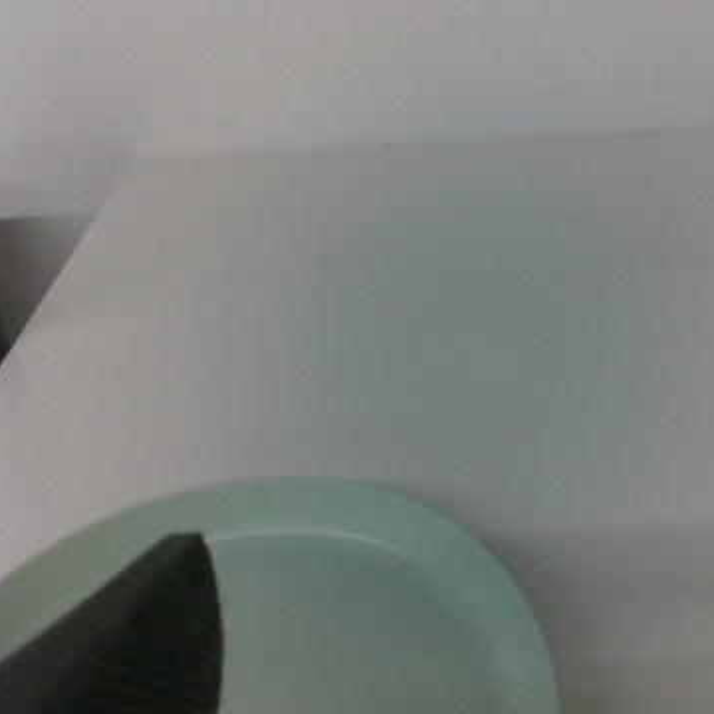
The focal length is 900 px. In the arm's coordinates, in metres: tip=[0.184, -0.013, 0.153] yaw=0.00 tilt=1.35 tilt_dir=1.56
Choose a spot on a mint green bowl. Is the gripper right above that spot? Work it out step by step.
Mint green bowl: pixel (350, 594)
Spot straight below the gripper: below the picture
Error right in the picture: about -0.043 m
Error up in the picture: about 0.119 m
Picture right, in the arm's axes = (cos(yaw), sin(yaw)) = (cos(0.00), sin(0.00)) = (1.000, 0.000)
Picture up, in the arm's axes = (-sin(yaw), cos(yaw)) = (0.000, 1.000)
Move = error right * picture right + error up * picture up = -0.043 * (1.000, 0.000) + 0.119 * (0.000, 1.000) = (-0.043, 0.119) m
New position = tip + move = (0.184, -0.013) + (-0.043, 0.119) = (0.141, 0.106) m
Distance to move = sqrt((-0.043)^2 + 0.119^2) = 0.127 m
Lined up (within 0.02 m)? 0.127 >= 0.02, so no
